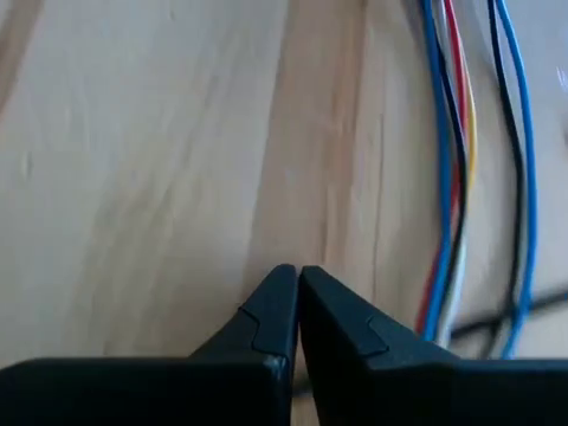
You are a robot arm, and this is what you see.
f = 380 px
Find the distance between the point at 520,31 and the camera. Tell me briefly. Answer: About 14.6 cm from the camera.
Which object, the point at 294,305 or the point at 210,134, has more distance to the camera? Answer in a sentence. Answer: The point at 210,134, it's more distant.
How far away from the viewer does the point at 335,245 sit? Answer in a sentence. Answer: Its depth is about 11.0 cm.
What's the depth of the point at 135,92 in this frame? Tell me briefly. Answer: Looks like 10.9 cm.
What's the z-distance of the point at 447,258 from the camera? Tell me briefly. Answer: Looks like 11.6 cm.
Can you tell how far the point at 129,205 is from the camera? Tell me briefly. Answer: 10.0 cm or so.
